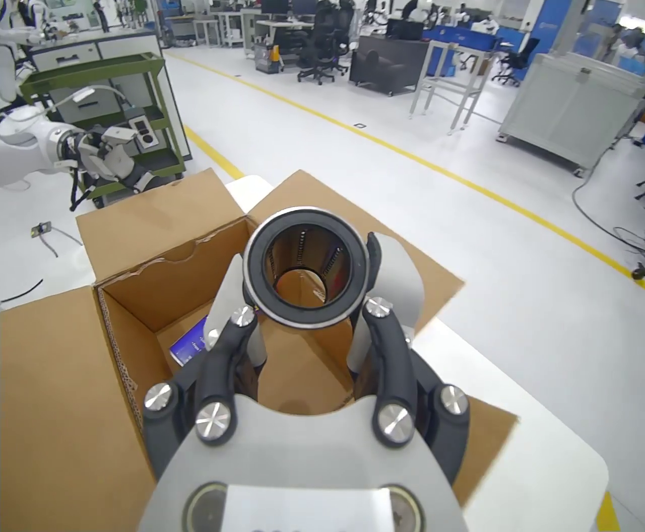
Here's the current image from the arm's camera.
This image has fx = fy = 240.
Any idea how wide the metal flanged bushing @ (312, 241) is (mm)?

51 mm

